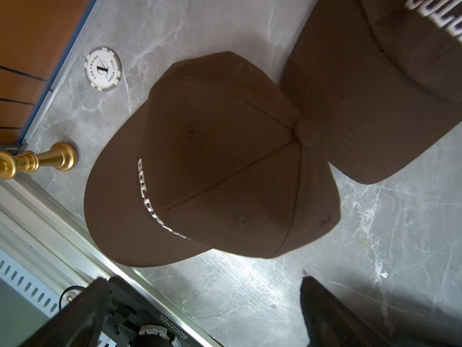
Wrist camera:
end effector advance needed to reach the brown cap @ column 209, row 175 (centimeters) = 4
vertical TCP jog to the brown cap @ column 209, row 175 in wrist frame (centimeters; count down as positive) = -4
